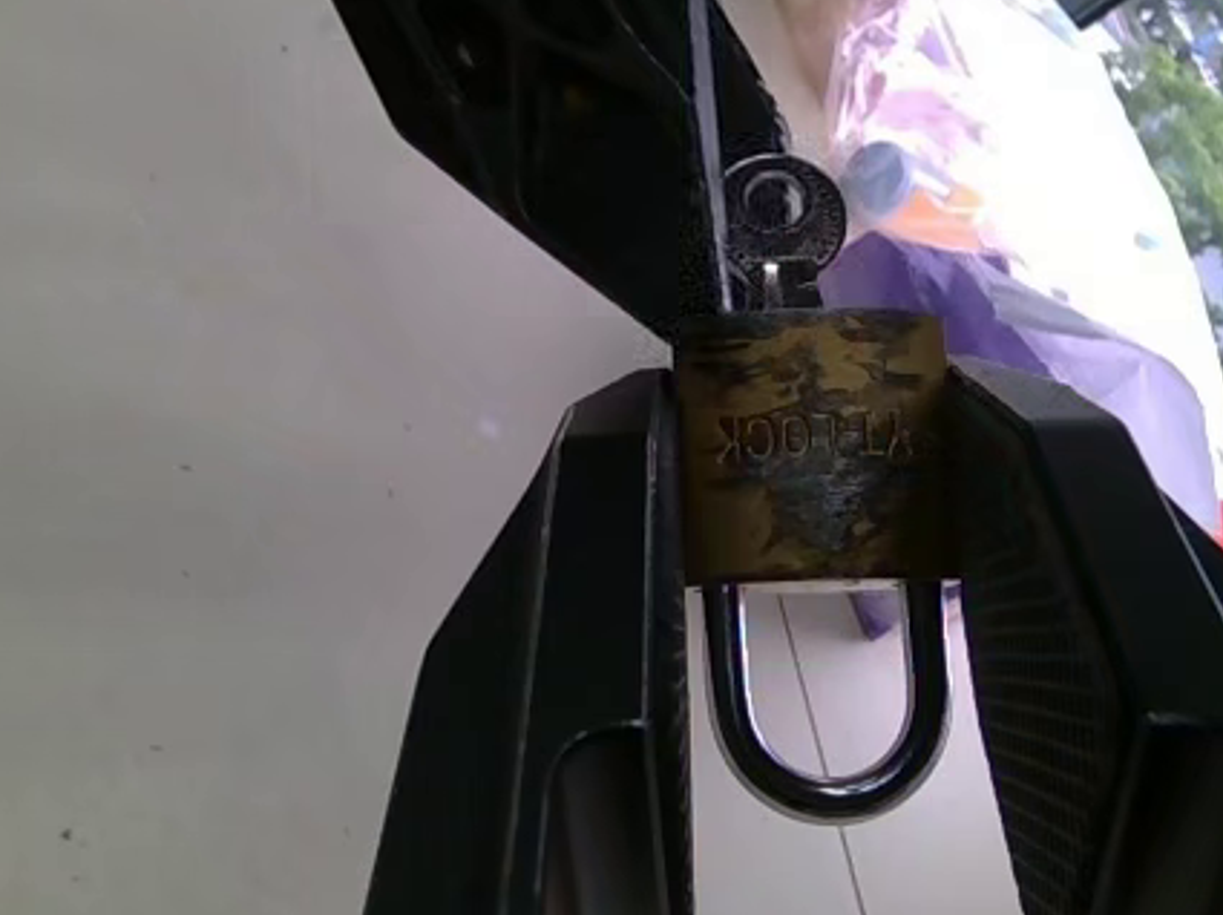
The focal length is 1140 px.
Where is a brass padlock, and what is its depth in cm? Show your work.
Position in the image: (810, 435)
Edges: (808, 311), (815, 578)
Span in the image = sqrt((815 - 808)**2 + (578 - 311)**2) = 267 px
Actual span ~ 2.2 cm
Depth = focal length * actual span / span in the image = 1140 * 2.2 / 267 = 9.4 cm
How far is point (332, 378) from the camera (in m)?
0.234
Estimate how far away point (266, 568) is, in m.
0.204
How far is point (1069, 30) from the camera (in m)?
0.527
